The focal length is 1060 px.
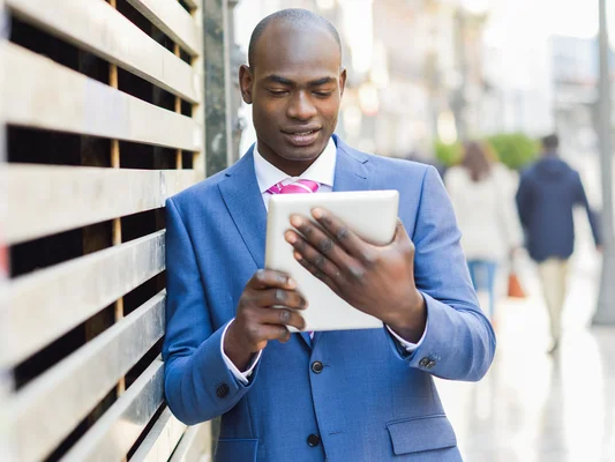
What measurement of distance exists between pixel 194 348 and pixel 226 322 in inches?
3.6

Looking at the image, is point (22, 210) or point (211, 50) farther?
point (211, 50)

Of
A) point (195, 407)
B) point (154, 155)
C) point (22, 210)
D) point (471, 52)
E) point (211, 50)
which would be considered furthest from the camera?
point (471, 52)

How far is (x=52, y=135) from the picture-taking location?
5.97 ft

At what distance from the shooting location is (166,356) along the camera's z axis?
2.31 meters

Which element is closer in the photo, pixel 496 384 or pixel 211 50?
pixel 211 50

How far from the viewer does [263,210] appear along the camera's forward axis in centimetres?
232

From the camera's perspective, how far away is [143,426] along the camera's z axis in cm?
220

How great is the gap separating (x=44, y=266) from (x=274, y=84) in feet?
2.18

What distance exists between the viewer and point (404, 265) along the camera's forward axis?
1815 mm

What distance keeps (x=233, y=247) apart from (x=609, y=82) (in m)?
10.6

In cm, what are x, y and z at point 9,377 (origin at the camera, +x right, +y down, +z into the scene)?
(-34, 17, 122)

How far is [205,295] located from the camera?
230 cm

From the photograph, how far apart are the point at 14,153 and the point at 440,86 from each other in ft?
177

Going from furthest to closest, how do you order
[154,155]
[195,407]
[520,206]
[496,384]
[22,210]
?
[520,206] → [496,384] → [154,155] → [195,407] → [22,210]

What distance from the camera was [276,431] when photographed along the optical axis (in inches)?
85.8

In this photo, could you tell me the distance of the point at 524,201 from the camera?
399 inches

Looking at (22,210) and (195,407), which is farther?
(195,407)

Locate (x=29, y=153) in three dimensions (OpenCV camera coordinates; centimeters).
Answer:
(-44, -12, 168)

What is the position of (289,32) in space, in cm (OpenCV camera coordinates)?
(-4, -41, 220)

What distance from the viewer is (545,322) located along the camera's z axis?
38.8 feet

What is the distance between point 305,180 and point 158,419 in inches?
29.0

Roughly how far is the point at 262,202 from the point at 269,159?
0.10 m
